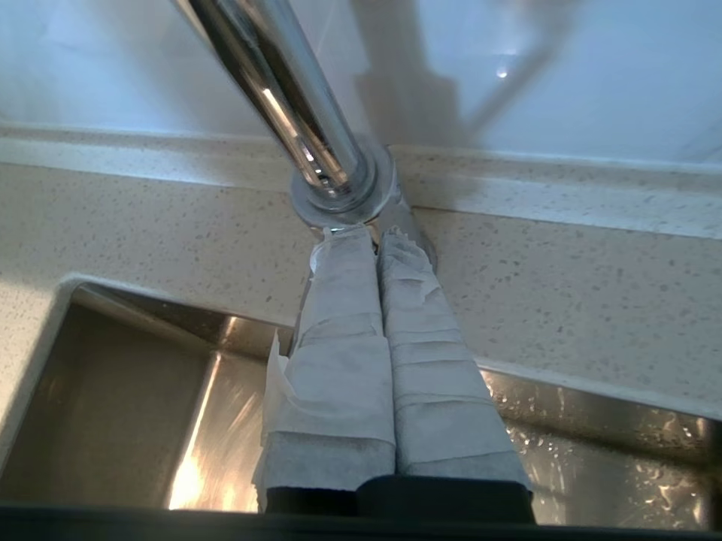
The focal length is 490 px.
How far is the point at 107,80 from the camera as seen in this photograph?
0.969 feet

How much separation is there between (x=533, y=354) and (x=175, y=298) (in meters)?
0.242

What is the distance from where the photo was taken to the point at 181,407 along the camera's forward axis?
1.655 feet

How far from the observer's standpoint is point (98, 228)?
382 mm

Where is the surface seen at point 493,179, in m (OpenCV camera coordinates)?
(0.072, -0.050, 0.274)

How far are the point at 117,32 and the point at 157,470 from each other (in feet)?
1.347

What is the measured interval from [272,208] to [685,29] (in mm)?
249

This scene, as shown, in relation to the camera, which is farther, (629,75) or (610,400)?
(610,400)

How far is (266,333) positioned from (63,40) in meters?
0.231

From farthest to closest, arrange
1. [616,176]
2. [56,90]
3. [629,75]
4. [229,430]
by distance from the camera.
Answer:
1. [229,430]
2. [56,90]
3. [616,176]
4. [629,75]

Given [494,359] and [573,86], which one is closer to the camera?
[573,86]

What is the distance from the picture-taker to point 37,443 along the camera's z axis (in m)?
0.353

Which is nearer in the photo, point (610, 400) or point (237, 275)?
point (610, 400)

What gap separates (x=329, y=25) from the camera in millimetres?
214

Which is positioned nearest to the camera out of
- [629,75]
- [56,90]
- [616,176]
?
[629,75]

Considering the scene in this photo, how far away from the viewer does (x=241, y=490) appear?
1.620 feet

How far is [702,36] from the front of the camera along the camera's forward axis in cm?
18.2

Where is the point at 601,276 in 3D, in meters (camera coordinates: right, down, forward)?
(0.132, 0.003, 0.279)

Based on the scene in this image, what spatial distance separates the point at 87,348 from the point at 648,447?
0.462 metres

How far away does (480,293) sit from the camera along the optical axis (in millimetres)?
292

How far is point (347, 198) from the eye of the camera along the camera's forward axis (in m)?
0.203

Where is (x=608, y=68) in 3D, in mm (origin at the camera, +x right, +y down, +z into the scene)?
(100, -82, 204)

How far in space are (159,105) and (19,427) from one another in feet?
0.850
